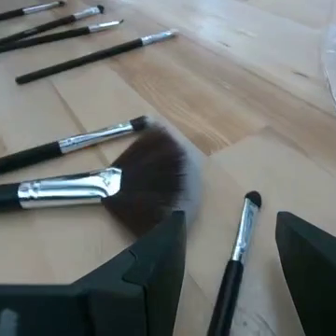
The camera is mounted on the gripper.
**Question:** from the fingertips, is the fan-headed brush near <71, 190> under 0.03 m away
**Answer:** No.

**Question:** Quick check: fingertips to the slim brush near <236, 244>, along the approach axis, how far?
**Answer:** Along the tool axis, the slim brush near <236, 244> sits beyond the tool tip by 0.6 cm.

